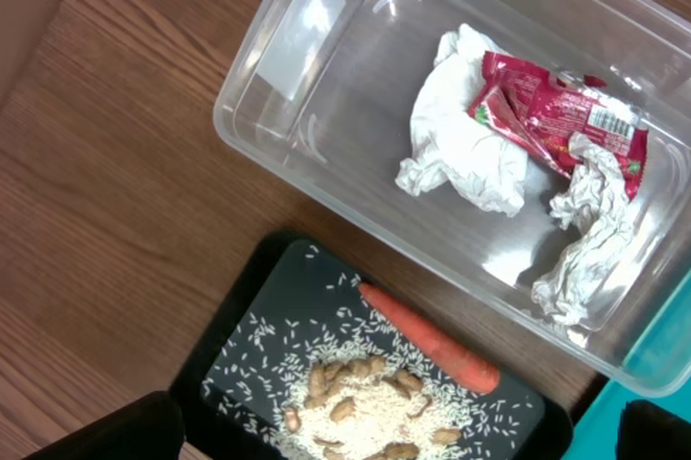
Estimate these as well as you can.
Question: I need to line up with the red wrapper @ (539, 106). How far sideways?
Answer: Right 3.7in.

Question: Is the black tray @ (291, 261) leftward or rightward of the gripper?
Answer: Left.

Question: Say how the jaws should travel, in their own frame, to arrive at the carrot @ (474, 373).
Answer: Right 2.2in, down 6.2in, forward 7.9in.

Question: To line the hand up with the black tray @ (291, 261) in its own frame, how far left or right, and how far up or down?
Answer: Left 3.5in, down 3.8in.

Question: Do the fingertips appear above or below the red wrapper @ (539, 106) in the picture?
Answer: Below.

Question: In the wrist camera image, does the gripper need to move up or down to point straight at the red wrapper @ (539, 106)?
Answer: Up.

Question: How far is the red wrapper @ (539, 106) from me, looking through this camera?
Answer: 12.2in.

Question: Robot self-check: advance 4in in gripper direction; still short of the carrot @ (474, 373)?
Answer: Yep.

